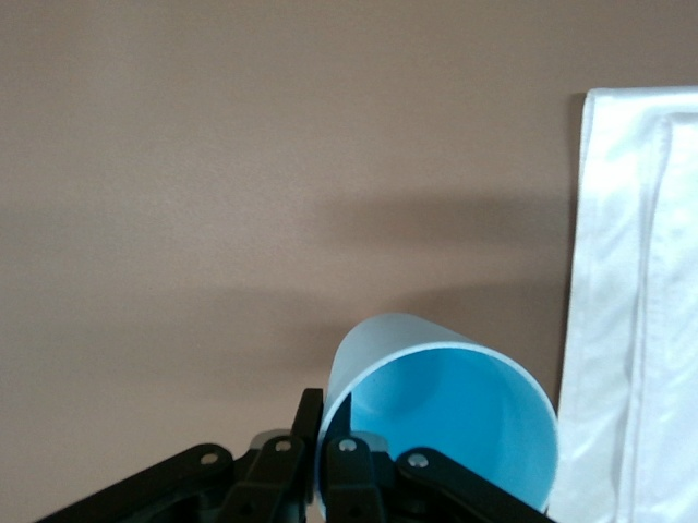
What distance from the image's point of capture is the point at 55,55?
0.262 metres

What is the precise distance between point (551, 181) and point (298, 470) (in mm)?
228

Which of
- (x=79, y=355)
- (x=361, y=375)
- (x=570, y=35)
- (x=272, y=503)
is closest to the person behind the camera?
(x=272, y=503)

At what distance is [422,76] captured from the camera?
0.255m

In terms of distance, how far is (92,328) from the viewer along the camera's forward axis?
0.282m

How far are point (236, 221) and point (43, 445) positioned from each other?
21.0 cm

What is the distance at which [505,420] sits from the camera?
0.538ft

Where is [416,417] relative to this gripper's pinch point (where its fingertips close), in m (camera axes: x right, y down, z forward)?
(0.042, 0.013, 0.045)

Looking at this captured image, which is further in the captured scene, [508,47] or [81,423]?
[81,423]

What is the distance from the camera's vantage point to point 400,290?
0.270m

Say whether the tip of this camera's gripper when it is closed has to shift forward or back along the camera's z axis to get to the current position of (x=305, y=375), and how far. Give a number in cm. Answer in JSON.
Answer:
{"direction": "forward", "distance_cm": 11.5}

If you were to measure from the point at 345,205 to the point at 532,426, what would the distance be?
0.547 feet

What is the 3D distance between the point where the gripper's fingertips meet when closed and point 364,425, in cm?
4.8

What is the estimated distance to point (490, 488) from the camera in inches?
3.89

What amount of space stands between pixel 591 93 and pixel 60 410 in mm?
401

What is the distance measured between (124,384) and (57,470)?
3.23 inches

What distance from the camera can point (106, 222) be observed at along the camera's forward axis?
0.273 m

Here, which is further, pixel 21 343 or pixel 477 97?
pixel 21 343

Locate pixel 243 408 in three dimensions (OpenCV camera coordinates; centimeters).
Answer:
(-7.3, 9.6, 28.4)

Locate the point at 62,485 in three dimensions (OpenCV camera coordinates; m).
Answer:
(-0.204, 0.154, 0.295)

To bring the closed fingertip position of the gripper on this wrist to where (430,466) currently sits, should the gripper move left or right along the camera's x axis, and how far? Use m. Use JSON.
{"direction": "right", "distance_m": 0.030}

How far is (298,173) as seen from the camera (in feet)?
0.869

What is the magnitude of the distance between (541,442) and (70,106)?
0.317 metres

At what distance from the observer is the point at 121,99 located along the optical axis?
26.4 centimetres

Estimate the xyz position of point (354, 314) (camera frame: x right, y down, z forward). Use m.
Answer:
(0.002, 0.031, 0.273)

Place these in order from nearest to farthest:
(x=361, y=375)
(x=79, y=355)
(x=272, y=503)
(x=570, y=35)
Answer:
(x=272, y=503) → (x=361, y=375) → (x=570, y=35) → (x=79, y=355)
